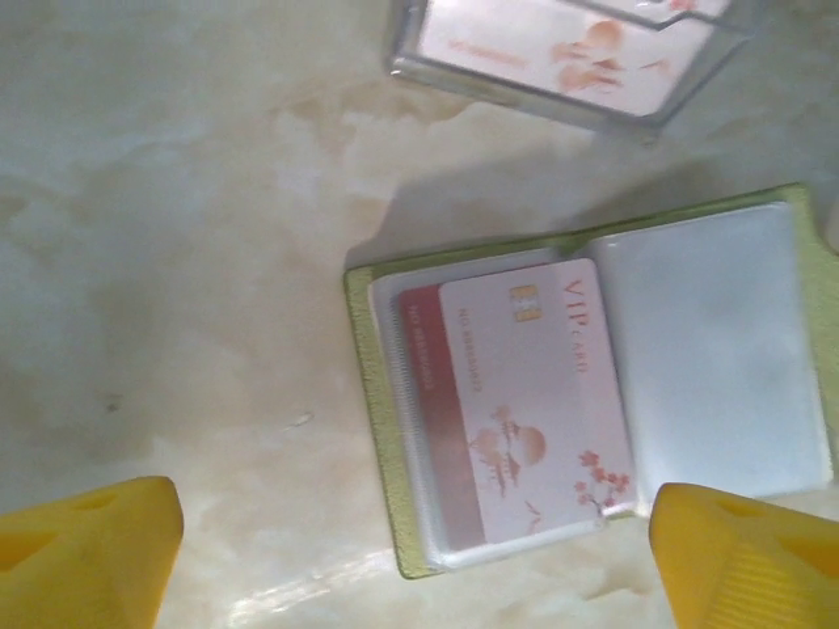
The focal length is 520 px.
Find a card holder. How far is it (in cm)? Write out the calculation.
Location: (721, 291)
Endpoints: (583, 231), (638, 514)
Apparent size = sqrt((638 - 583)**2 + (514 - 231)**2) = 288 px
True size ~ 9.8 cm
Distance from the camera = focal length * true size / apparent size = 520 * 9.8 / 288 = 17.7 cm
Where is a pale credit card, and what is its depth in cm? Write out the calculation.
Location: (526, 328)
Endpoints: (515, 270), (563, 526)
Apparent size = sqrt((563 - 515)**2 + (526 - 270)**2) = 260 px
True size ~ 8.4 cm
Distance from the camera = focal length * true size / apparent size = 520 * 8.4 / 260 = 16.8 cm
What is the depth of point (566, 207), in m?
0.188
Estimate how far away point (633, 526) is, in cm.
19.0
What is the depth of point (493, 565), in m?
0.179
